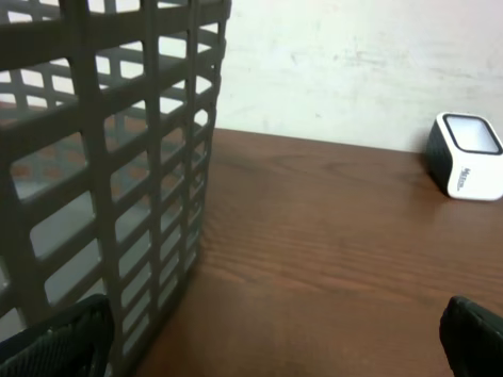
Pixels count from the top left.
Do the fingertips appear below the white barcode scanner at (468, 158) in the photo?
yes
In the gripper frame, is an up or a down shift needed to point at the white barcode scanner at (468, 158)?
down
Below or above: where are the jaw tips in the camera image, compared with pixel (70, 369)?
above
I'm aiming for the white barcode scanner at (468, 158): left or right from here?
right
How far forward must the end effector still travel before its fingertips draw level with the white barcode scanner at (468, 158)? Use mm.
approximately 358 mm
